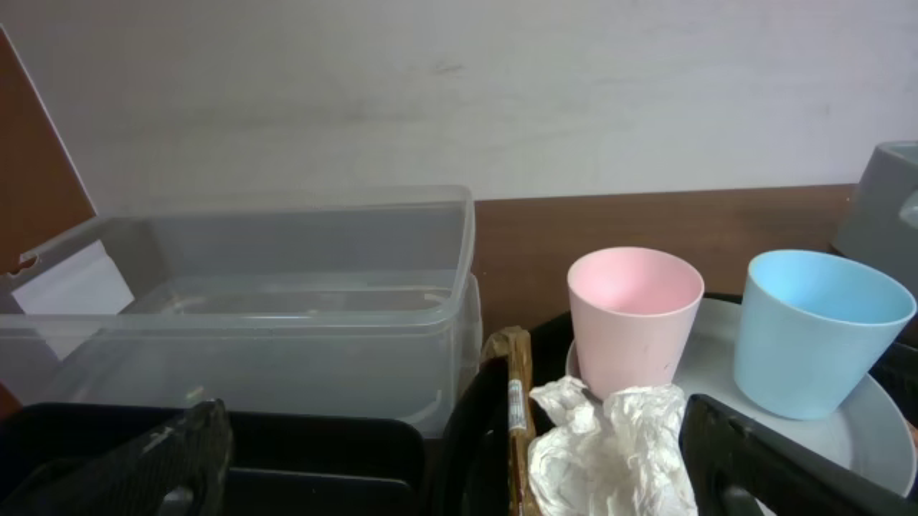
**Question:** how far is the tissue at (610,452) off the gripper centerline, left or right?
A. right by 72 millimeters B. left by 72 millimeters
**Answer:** A

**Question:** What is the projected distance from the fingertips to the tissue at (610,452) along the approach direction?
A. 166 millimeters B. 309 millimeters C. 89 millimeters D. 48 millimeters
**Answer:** C

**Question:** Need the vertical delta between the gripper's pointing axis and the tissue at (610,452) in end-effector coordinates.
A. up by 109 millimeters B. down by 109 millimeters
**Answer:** B

